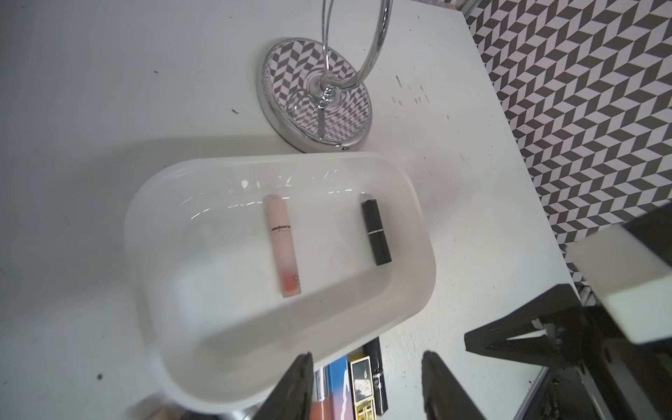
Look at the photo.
1. How far are the fingers' ends from the pink lipstick near (281, 247)?
16.6cm.
2. How far are the fingers' ends from the black lipstick near (376, 232)?
21.1cm.
